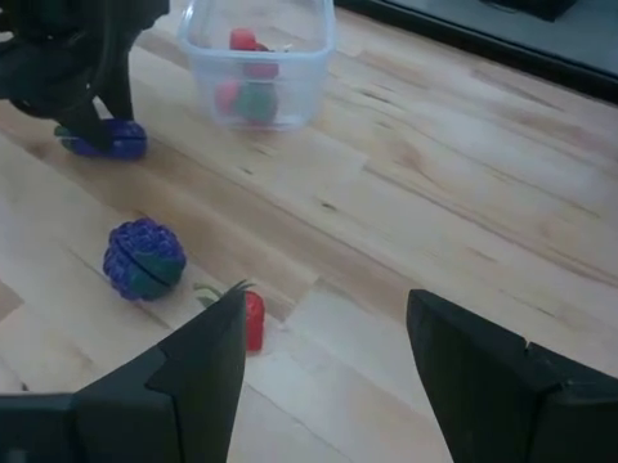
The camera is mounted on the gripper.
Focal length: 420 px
- the spot at pixel x=466, y=201 vs the spot at pixel x=147, y=308 nearer: the spot at pixel x=147, y=308
- range offset the spot at pixel x=265, y=72 behind the spot at pixel x=426, y=436: 78 millimetres
- proximity winner the spot at pixel x=178, y=319 vs the spot at pixel x=161, y=93: the spot at pixel x=178, y=319
- distance camera to the spot at pixel x=554, y=120: 433 millimetres
